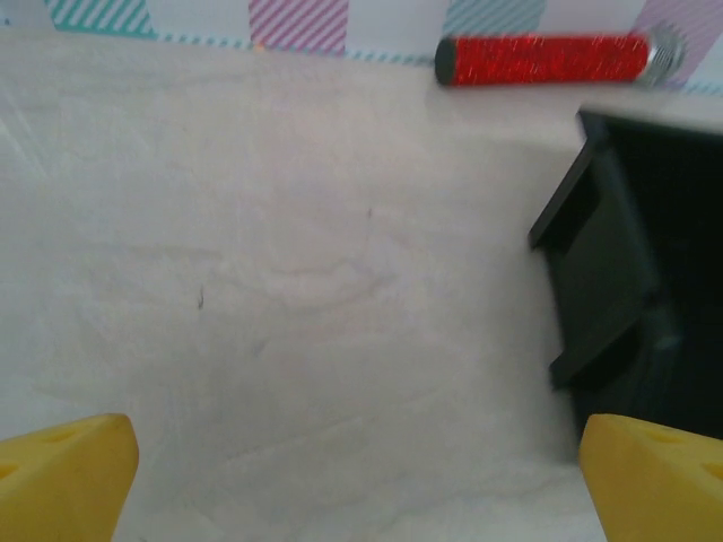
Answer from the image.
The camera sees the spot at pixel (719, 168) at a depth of 24 cm.
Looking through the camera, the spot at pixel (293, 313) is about 23 cm away.
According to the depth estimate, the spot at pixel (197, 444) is 19 cm from the camera.
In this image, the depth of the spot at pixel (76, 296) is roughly 22 cm.
